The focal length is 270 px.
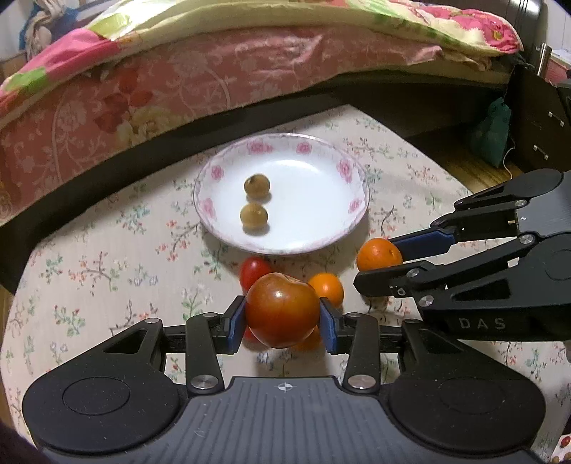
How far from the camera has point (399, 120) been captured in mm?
532

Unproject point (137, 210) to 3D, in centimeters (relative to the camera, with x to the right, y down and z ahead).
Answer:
(-17.5, -3.7, 28.4)

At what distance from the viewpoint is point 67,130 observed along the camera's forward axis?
21.8 centimetres

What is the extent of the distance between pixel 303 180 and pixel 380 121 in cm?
32.3

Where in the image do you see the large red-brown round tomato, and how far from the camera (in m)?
[282, 309], 0.120 m

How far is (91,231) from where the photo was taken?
26.2 cm

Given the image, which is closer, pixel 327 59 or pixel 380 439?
pixel 380 439

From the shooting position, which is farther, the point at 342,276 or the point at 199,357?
the point at 342,276

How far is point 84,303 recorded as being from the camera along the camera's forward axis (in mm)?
208

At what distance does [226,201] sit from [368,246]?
16.6 cm

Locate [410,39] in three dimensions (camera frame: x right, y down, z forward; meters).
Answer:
(0.261, -0.415, 0.383)

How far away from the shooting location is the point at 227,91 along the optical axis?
0.302m

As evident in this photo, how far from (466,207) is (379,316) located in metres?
0.115

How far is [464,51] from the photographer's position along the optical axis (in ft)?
1.462

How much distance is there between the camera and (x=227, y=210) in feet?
0.877

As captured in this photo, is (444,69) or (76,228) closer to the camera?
(76,228)

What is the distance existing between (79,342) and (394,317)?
0.956 feet

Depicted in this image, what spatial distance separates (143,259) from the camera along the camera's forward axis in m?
0.244

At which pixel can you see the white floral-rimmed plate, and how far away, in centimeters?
[352, 211], 25.7 centimeters
